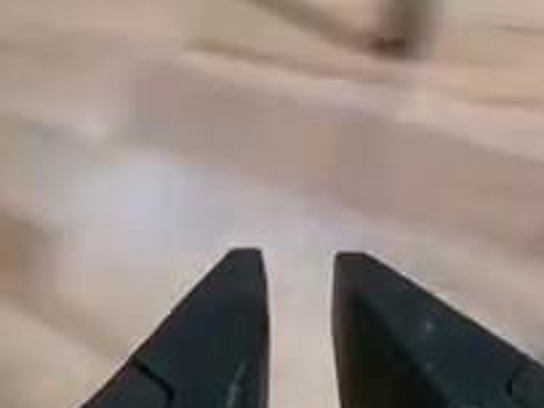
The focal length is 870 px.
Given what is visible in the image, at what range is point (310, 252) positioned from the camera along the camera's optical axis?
0.999ft

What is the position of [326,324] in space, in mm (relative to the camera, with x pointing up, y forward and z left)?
(-40, 299, -18)

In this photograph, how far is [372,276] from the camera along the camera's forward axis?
0.10 m

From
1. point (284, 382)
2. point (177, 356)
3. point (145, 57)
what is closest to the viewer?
point (177, 356)

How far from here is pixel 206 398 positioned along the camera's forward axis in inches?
2.70

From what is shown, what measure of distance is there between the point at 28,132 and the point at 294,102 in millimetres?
147

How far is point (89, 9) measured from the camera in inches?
14.96

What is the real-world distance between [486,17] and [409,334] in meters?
0.21

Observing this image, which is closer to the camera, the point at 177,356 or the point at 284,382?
the point at 177,356

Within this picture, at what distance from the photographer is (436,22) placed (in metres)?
0.29

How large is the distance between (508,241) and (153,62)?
0.17 m

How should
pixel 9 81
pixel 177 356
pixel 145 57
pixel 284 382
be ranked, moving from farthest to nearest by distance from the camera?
pixel 9 81 > pixel 145 57 > pixel 284 382 > pixel 177 356

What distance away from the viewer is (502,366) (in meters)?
0.07

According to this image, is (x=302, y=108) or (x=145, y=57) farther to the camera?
(x=145, y=57)

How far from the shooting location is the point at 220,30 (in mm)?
336

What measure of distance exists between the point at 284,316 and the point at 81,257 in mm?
105

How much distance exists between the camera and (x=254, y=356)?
7.7cm

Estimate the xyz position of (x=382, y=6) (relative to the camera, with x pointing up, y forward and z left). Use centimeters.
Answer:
(6.9, 29.7, -3.8)

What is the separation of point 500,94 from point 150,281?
0.15 m

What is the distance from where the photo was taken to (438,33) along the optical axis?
28.5cm

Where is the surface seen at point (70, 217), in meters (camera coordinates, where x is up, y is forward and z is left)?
(-0.005, 0.373, 0.088)
